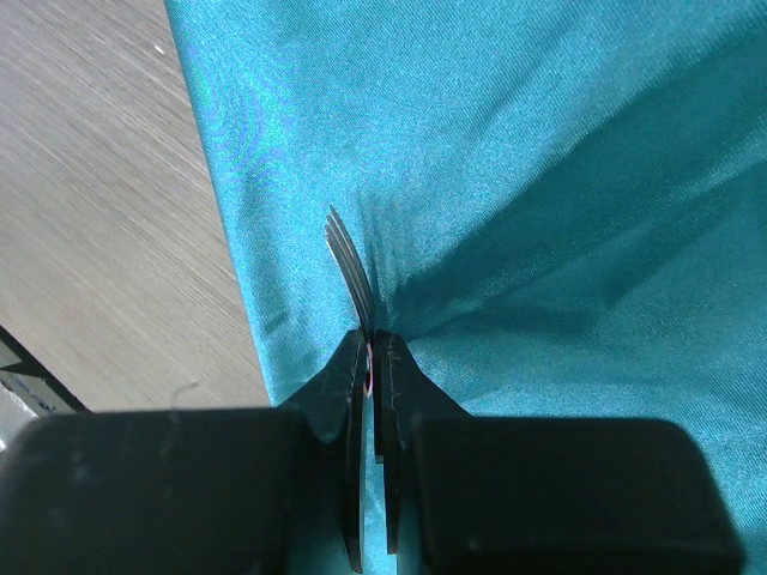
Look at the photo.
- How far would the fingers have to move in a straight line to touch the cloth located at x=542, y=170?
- approximately 7.3 centimeters
